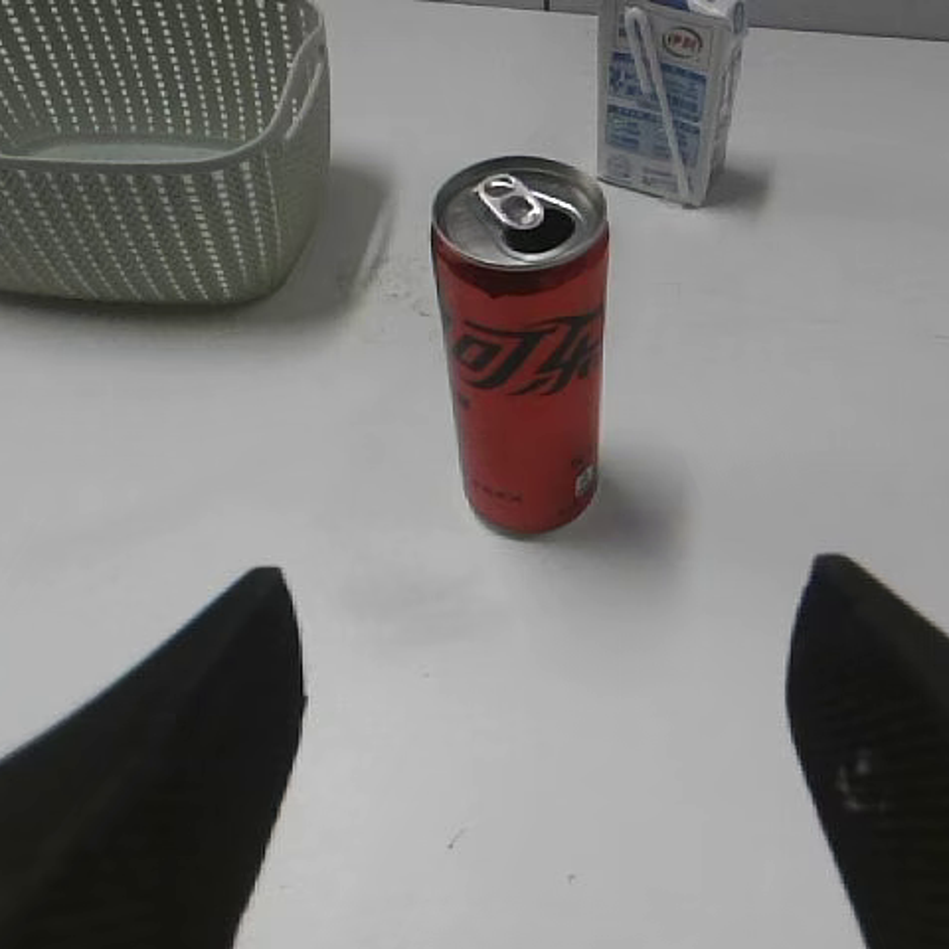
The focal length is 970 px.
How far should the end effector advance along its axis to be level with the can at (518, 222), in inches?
7.4 in.
